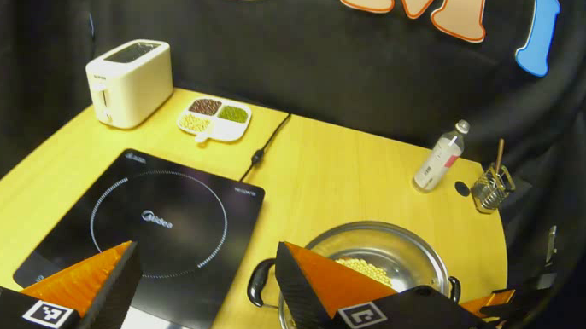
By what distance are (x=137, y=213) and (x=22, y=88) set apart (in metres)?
0.553

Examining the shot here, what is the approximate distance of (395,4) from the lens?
1.571 feet

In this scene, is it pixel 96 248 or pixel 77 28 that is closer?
pixel 96 248

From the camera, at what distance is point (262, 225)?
44.4 centimetres

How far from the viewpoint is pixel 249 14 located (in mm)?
523

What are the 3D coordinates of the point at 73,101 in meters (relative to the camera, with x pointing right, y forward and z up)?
(-0.659, 0.609, 0.211)

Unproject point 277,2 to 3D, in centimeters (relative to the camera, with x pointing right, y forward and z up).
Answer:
(-0.9, 50.2, 39.6)

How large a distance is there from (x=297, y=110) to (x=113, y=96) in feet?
1.459

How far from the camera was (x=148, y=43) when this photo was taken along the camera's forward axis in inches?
20.28

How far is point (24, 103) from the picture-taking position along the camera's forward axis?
1.432ft

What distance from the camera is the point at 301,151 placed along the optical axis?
614 mm

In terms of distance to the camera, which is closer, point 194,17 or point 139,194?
point 139,194

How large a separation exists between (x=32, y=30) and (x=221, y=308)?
823mm

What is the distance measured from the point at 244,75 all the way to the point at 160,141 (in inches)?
10.92

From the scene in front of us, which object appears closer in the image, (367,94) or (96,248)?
(96,248)

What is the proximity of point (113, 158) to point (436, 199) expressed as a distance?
729 millimetres

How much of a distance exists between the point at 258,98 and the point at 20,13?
27.44 inches

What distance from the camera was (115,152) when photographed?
46.1 centimetres

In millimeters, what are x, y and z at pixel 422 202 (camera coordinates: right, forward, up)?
(304, 575, -104)

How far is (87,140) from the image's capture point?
0.462 meters

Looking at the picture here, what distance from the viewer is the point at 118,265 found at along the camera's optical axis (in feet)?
0.337
